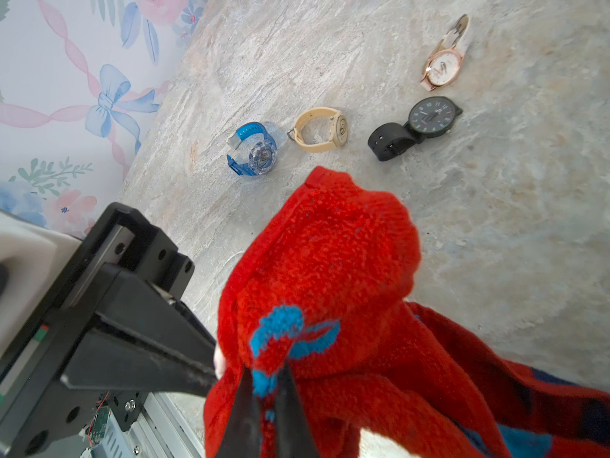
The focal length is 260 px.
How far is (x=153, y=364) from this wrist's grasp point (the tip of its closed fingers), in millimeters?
50

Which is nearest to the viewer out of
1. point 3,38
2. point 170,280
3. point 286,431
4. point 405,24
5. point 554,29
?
point 286,431

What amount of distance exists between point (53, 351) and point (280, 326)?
3.70 inches

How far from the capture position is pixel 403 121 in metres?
0.287

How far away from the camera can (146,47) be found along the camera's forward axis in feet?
1.837

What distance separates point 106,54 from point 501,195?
28.21 inches

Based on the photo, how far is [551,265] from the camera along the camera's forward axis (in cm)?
20.9

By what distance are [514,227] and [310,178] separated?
8.30 inches

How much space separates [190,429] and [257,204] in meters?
0.269

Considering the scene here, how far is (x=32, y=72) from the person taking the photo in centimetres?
41.1

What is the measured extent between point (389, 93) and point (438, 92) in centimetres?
4.9

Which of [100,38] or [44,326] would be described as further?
[100,38]

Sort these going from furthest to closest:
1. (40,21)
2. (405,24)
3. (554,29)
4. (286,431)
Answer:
(40,21)
(405,24)
(554,29)
(286,431)

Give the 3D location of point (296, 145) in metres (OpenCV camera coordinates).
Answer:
(-0.014, -0.103, 0.342)

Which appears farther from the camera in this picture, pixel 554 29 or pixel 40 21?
pixel 40 21

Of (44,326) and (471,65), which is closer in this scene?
(44,326)

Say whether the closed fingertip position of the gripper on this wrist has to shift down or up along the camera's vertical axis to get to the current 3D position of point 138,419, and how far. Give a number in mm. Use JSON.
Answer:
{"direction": "down", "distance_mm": 193}

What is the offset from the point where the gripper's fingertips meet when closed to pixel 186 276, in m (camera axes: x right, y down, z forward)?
(-0.069, -0.021, 0.070)

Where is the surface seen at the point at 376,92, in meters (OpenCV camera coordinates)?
(0.080, -0.149, 0.312)

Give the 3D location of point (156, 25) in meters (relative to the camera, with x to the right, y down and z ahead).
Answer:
(-0.350, -0.446, 0.564)

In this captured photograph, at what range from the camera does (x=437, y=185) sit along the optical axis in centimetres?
25.6

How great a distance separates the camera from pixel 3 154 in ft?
1.331

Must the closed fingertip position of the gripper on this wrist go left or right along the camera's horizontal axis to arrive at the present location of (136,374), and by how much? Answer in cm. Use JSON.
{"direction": "left", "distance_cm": 5.6}

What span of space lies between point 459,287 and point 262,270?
20.3cm

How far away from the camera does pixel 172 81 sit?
1.808 ft

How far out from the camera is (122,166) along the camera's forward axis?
1.887ft

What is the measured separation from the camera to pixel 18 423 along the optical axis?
0.079m
